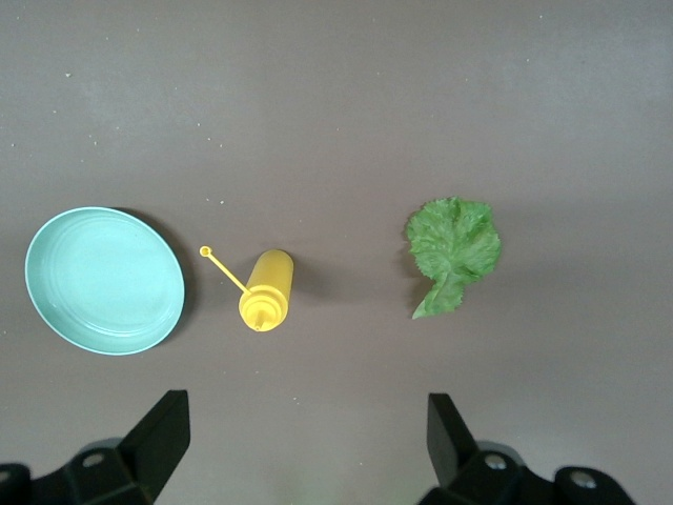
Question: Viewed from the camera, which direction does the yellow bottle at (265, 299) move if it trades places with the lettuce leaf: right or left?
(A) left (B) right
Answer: (B) right

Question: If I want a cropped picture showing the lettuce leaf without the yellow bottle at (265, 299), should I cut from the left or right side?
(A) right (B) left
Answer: (B) left

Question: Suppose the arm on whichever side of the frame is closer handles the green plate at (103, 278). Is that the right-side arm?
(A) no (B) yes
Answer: (A) no

